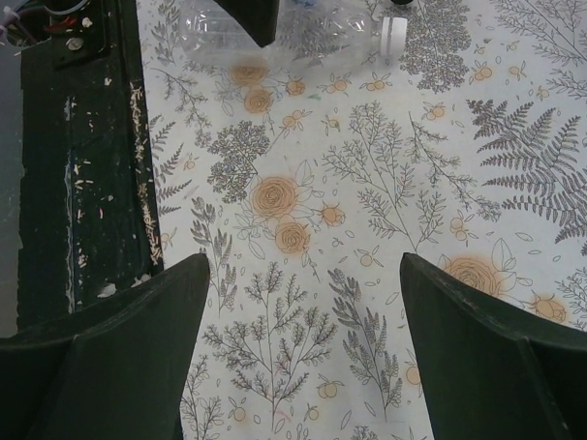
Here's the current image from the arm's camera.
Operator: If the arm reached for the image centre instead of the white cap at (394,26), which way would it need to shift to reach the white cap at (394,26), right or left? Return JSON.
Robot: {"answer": "right"}
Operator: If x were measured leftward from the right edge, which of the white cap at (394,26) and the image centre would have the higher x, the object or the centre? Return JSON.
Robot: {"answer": "the centre"}
